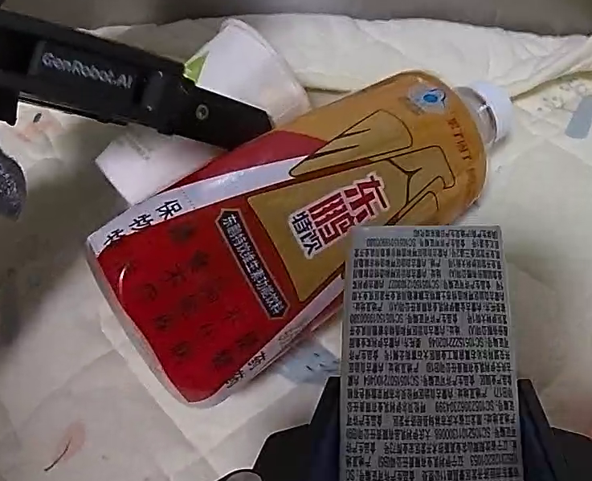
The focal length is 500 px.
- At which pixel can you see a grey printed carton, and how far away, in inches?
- (431,446), 3.7 inches
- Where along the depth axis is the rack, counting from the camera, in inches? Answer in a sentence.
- I can't answer that: there isn't a rack in the photo.
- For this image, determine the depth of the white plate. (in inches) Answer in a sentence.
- There isn't a white plate in this view.
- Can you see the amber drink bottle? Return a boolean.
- true
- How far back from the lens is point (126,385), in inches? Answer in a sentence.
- From where the picture was taken, point (126,385) is about 7.4 inches away.
